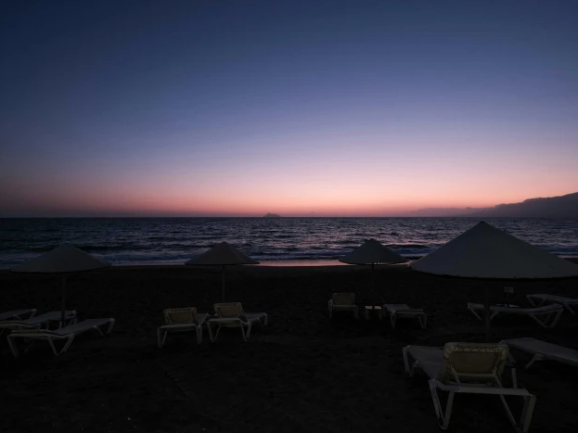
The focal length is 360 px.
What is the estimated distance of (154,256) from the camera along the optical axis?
29.3 m

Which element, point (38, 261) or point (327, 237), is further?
point (327, 237)

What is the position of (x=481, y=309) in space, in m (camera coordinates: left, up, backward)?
(-4.65, -2.25, -8.54)

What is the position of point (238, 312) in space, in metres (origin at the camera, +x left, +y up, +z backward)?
(1.02, -1.98, -7.58)

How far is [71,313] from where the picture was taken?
848 centimetres

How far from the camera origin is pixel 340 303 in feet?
28.9

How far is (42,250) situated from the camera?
33.5 meters

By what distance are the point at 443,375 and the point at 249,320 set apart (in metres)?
4.43

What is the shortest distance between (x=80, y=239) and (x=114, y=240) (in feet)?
16.6

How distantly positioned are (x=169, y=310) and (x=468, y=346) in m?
5.29

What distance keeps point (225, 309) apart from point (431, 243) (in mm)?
37657

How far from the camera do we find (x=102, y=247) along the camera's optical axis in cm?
3733

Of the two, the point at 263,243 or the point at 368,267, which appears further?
the point at 263,243

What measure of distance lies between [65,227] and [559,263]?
82.7 metres

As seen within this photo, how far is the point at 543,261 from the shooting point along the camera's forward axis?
395cm

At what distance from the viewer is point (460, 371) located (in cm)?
390

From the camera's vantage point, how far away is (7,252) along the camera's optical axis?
3232 cm

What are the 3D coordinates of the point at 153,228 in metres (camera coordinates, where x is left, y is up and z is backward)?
(26.07, -2.34, -71.66)

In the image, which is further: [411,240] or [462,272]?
[411,240]

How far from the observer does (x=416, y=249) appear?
1301 inches

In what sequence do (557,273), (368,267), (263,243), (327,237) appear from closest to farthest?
(557,273) → (368,267) → (263,243) → (327,237)

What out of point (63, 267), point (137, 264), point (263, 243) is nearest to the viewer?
point (63, 267)

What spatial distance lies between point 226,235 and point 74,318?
1759 inches
